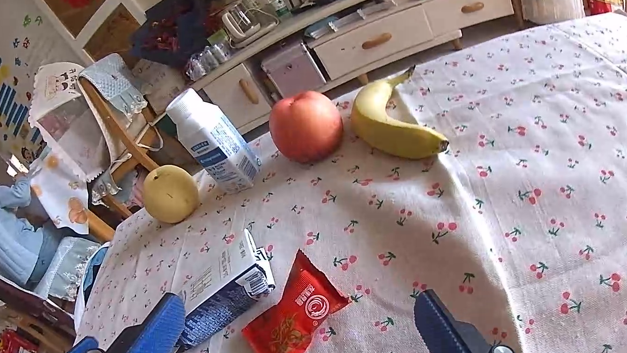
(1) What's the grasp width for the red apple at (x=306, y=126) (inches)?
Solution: 3.0 inches, roughly.
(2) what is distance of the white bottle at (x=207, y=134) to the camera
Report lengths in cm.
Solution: Depth: 28.6 centimetres.
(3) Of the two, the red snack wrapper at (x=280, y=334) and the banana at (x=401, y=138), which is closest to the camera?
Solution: The nearer one is the red snack wrapper.
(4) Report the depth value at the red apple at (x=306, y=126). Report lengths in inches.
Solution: Looks like 10.7 inches.
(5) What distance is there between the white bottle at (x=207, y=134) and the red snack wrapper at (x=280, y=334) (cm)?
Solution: About 21.4 centimetres, straight-line.
